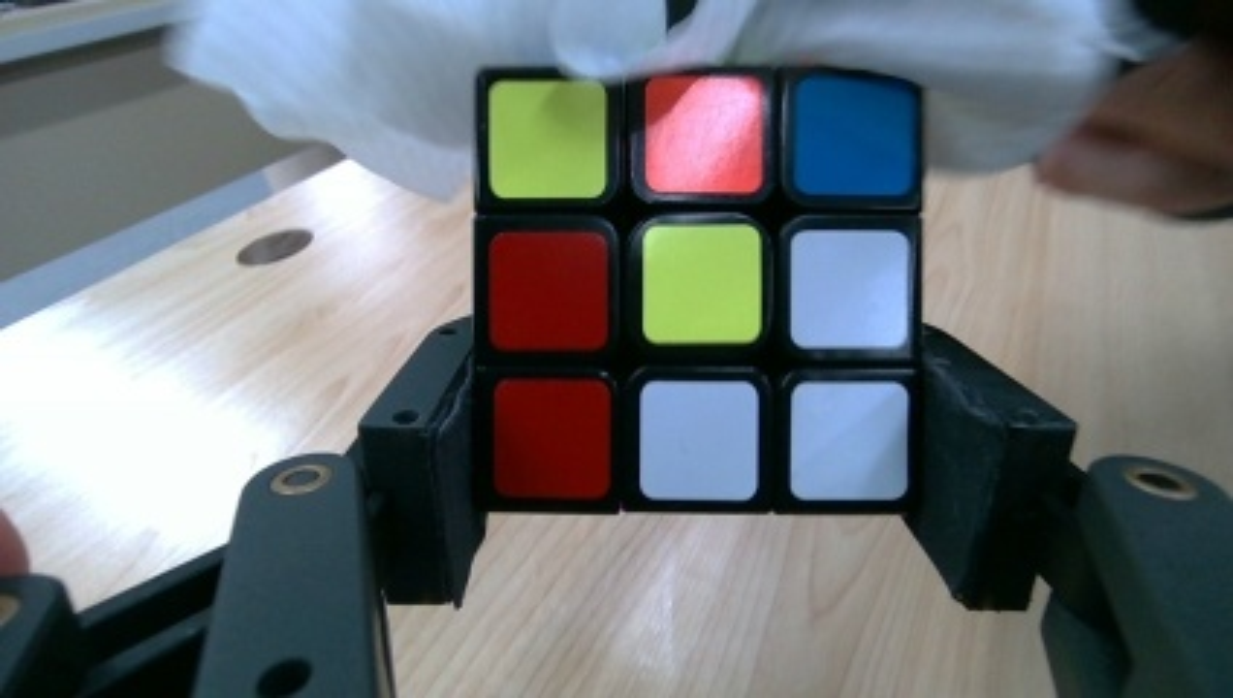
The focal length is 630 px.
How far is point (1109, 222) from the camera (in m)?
0.33
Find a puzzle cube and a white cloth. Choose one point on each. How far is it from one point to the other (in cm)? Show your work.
Puzzle cube: at (702, 289), depth ≈ 8.3 cm
White cloth: at (932, 56), depth ≈ 7.7 cm
Gap in the image plane ≈ 4.0 cm
Depth gap = 8.3 − 7.7 = 0.6 cm
Straight-line distance = √(gap in the image plane² + depth gap²) = √(4.0² + 0.6²) = 4.0 cm
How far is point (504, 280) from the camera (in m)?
0.08
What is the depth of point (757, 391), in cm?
8.3
